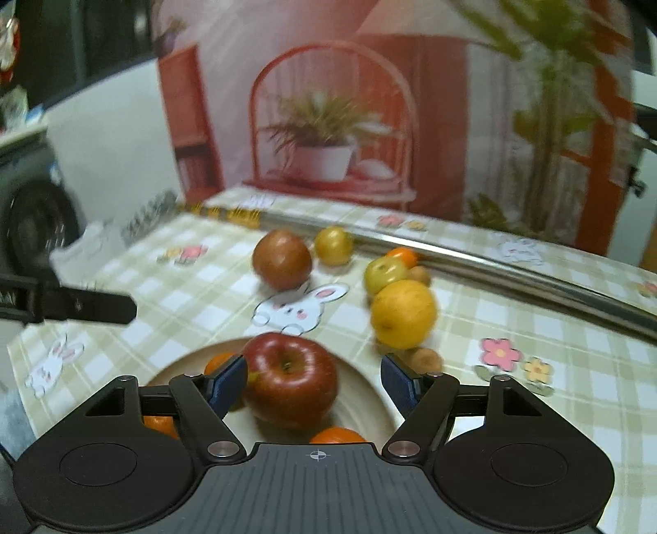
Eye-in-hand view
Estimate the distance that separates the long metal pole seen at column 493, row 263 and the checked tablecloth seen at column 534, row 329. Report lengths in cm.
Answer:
8.6cm
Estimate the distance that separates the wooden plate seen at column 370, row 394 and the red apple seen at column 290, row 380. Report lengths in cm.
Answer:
6.0cm
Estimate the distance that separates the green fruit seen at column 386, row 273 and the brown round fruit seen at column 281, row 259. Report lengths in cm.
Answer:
10.4cm
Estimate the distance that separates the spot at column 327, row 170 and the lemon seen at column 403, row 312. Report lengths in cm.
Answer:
55.4cm
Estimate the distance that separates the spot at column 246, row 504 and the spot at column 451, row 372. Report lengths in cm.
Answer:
22.5cm
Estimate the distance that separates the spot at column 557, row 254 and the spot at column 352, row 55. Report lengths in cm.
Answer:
53.6cm
